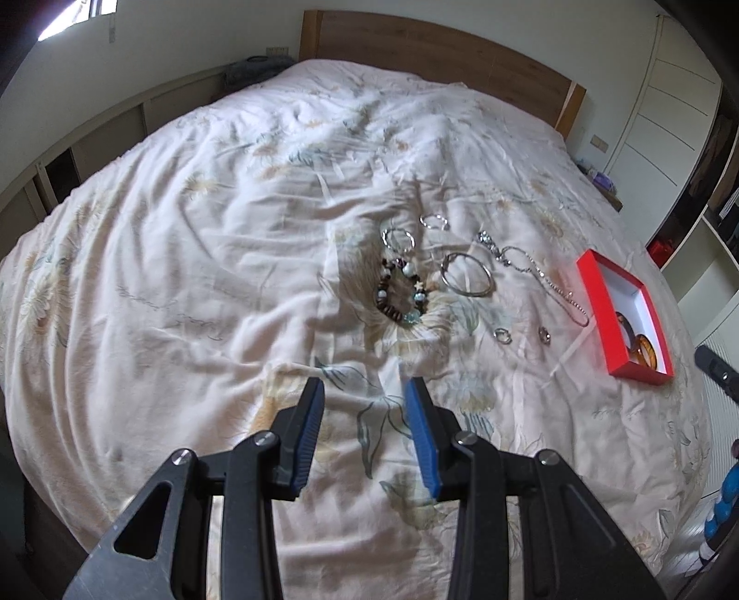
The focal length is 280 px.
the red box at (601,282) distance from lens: 31 cm
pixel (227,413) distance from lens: 18 cm
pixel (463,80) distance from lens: 124 cm
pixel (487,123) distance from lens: 91 cm
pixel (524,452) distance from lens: 20 cm
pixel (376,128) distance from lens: 58 cm
